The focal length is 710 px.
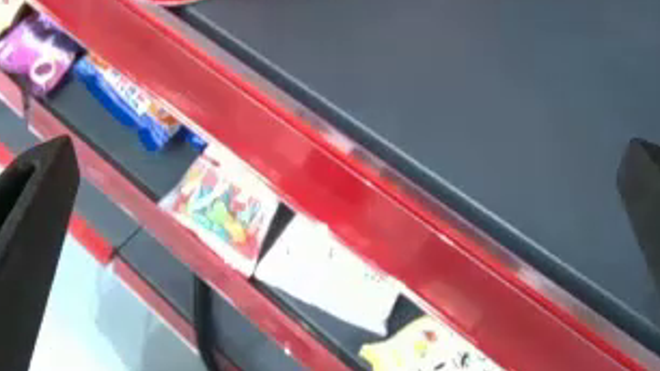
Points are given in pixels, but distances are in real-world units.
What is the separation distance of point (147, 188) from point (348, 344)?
26.7cm

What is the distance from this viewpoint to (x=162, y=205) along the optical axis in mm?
724

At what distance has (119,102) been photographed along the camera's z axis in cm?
76.6

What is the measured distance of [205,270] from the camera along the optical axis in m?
0.73

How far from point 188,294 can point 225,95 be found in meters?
0.87

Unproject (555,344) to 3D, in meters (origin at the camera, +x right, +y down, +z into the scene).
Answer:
(0.073, 0.052, 0.235)

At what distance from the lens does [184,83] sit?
30.3 centimetres

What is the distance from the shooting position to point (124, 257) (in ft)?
3.83

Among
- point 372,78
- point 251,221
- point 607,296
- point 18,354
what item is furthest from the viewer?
point 251,221

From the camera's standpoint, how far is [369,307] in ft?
2.12

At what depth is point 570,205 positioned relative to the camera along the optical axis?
9.61 inches

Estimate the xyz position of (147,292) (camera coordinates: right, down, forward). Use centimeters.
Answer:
(-29.9, 17.5, 114.2)

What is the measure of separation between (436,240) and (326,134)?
0.06 meters

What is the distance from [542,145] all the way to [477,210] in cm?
3.5

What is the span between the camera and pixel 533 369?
243mm

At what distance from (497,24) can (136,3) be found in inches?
6.00

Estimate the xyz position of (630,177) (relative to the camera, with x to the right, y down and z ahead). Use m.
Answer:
(0.050, -0.001, 0.121)

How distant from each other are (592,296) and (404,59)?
0.367 ft

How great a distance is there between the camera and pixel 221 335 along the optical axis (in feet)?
3.52

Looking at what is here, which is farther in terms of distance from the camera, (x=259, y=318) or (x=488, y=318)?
(x=259, y=318)

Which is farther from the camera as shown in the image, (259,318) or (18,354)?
(259,318)

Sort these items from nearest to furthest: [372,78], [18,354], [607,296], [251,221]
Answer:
1. [18,354]
2. [607,296]
3. [372,78]
4. [251,221]

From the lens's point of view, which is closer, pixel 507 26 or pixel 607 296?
pixel 607 296
